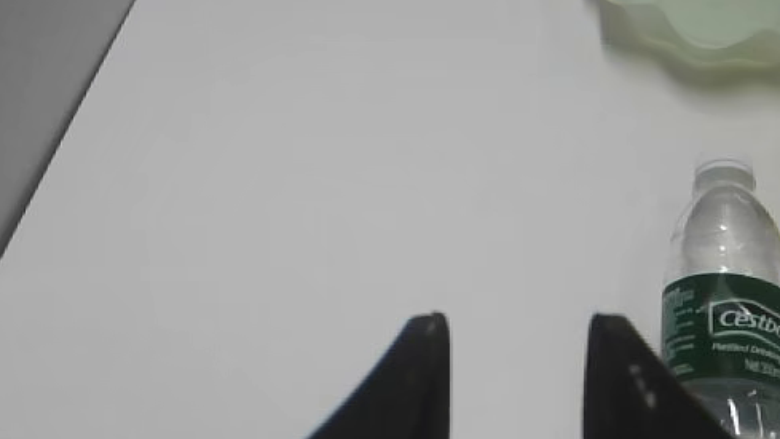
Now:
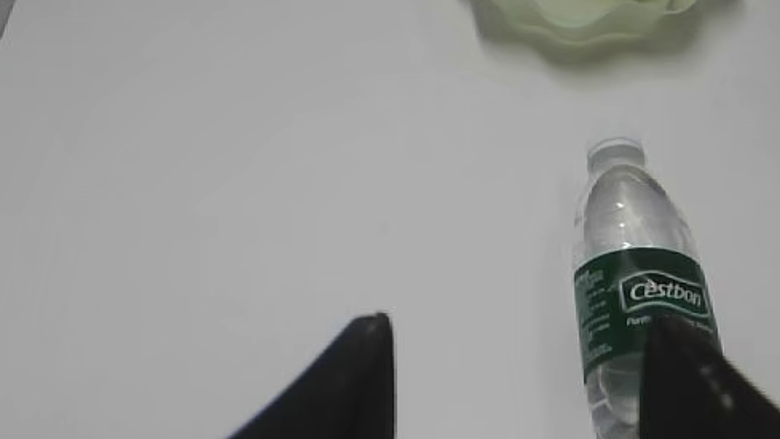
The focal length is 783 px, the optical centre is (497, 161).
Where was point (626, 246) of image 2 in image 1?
[722, 270]
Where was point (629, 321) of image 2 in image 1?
[714, 346]
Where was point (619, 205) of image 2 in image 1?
[722, 227]
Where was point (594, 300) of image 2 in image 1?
[681, 319]
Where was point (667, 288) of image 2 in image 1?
[759, 319]
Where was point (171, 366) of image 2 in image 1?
[263, 305]
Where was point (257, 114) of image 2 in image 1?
[376, 80]
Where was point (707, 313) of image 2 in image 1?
out of view
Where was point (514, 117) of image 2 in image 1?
[625, 124]
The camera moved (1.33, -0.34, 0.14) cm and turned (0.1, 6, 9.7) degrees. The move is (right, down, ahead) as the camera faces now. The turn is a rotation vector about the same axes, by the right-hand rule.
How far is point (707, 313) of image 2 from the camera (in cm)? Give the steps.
Match in image 1: out of view, so can't triangulate
Depth by eye: about 34.5 cm
